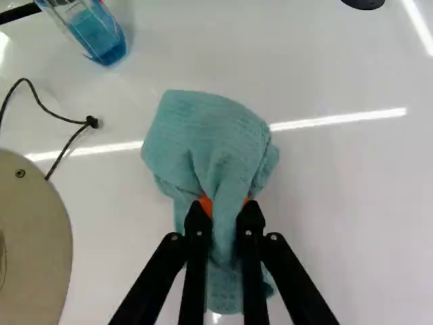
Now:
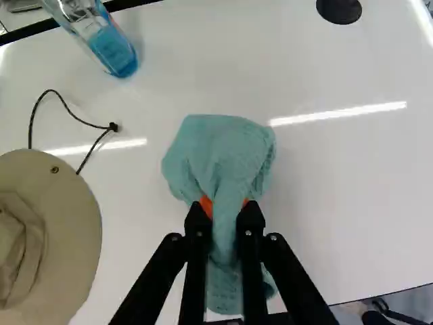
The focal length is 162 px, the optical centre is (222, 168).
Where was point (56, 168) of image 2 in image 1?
[22, 172]
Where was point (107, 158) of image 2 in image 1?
[83, 160]
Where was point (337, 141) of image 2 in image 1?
[363, 143]
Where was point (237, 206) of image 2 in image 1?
moved
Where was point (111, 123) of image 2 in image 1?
[88, 117]
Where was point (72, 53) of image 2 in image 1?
[51, 39]
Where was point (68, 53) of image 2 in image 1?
[48, 38]
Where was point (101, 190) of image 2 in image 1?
[73, 199]
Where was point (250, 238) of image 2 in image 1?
on the gripper
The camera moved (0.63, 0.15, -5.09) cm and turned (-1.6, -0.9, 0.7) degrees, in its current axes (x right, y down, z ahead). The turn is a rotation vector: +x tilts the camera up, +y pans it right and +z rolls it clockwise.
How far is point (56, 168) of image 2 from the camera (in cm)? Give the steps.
In image 1: (22, 172)
Lens distortion: too large to triangulate
Depth: about 28.0 cm
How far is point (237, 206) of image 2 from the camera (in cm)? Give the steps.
In image 1: it moved, so can't triangulate
Depth: about 11.6 cm
